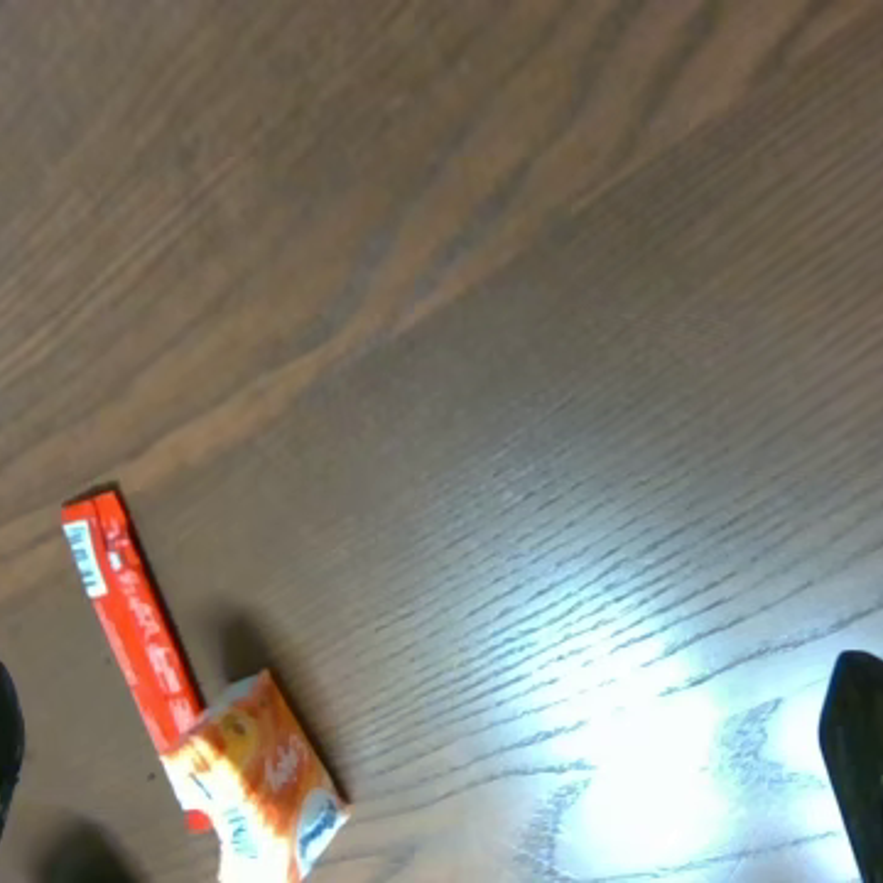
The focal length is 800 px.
Q: what's the side-to-side gap from the fingers to the red packet at [116, 577]
In cm, please. Digits only. Positive means right.
A: -12.5
Q: What distance separates the red packet at [116, 577] from the camera? In cm, please. Digits only.
A: 33.7
